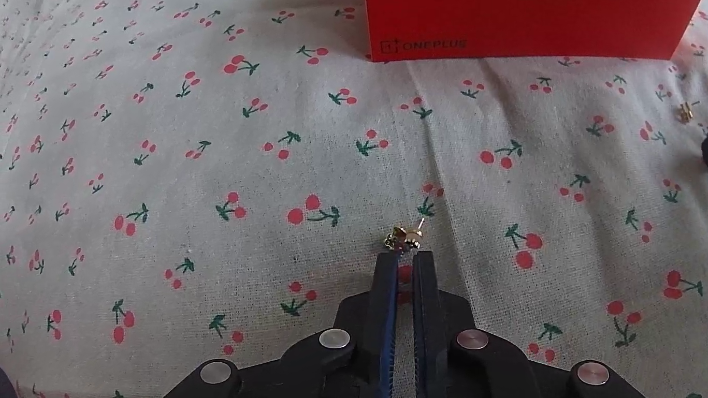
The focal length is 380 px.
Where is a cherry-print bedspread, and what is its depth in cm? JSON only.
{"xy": [209, 162], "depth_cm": 14.2}
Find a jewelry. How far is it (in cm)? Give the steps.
Position in the image: (399, 241)
Edge pixels: (385, 245), (421, 232)
Apparent span = sqrt((421 - 385)^2 + (245 - 232)^2) = 38 px
Real span ≈ 1.3 cm
Distance from the camera = focal length * real span / apparent span = 380 * 1.3 / 38 = 13.0 cm
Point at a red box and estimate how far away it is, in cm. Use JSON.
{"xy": [431, 5], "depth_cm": 15.6}
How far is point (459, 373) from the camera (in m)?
0.071
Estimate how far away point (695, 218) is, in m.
0.128
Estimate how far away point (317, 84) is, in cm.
16.4
